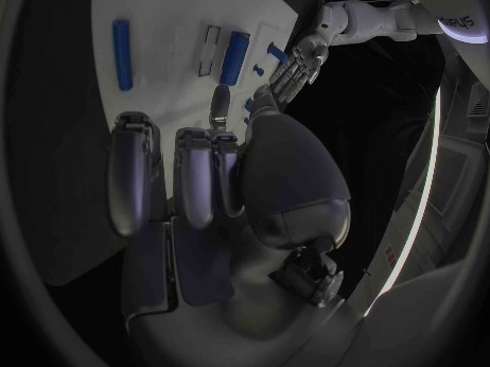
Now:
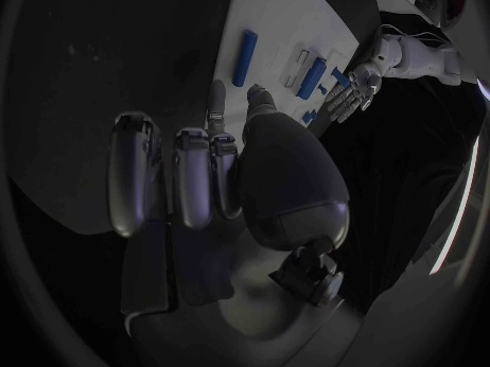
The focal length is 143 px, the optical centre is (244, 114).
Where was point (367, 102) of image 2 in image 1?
[314, 74]
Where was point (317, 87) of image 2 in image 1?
[251, 69]
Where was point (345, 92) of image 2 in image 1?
[290, 70]
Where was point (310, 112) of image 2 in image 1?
[251, 99]
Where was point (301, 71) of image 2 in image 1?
[220, 54]
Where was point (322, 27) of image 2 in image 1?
out of view
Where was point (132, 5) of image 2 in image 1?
out of view
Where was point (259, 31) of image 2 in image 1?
[140, 18]
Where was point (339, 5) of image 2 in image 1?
out of view
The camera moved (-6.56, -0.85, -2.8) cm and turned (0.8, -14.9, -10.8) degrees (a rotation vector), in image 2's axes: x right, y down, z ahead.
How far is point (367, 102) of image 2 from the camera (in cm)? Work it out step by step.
In image 1: (314, 74)
Lens distortion: too large to triangulate
Depth by eye: about 28.2 cm
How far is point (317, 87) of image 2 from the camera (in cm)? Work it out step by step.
In image 1: (251, 69)
Lens distortion: too large to triangulate
Depth by eye: about 29.5 cm
